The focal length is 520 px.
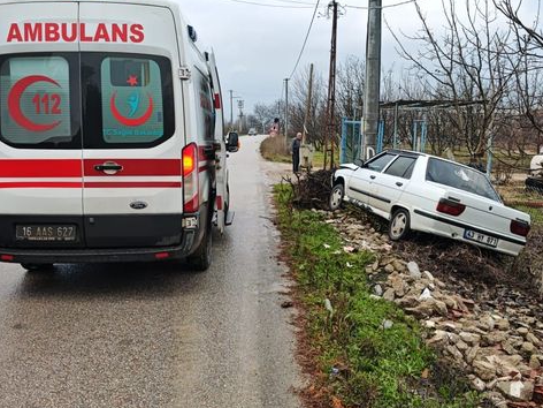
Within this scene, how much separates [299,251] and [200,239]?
198 centimetres

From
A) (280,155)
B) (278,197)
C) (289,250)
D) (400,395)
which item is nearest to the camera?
(400,395)

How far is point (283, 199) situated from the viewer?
12.5 metres

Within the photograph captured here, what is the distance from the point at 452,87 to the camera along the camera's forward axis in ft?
30.2

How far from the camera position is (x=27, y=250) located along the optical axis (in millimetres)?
5105

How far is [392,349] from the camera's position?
3950mm

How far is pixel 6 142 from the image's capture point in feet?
16.3

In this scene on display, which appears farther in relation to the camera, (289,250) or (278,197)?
(278,197)

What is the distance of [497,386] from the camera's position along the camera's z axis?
368 centimetres

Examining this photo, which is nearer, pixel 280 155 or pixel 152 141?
pixel 152 141

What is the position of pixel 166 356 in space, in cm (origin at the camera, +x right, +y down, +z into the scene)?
(-81, 118, 405)

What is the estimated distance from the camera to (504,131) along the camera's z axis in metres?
5.02

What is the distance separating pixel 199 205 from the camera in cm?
548

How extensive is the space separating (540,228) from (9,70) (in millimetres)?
9908

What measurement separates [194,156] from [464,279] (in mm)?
3797

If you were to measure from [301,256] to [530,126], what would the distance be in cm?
423

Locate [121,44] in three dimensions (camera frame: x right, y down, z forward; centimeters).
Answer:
(-141, -150, 491)

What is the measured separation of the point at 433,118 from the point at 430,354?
1866 cm

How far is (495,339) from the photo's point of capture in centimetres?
454

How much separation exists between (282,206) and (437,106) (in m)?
6.15

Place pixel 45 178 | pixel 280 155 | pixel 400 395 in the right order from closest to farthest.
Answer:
pixel 400 395 < pixel 45 178 < pixel 280 155

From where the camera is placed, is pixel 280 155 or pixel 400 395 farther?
pixel 280 155

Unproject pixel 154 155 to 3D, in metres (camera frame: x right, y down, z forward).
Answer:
(-1.13, -0.47, 5.06)
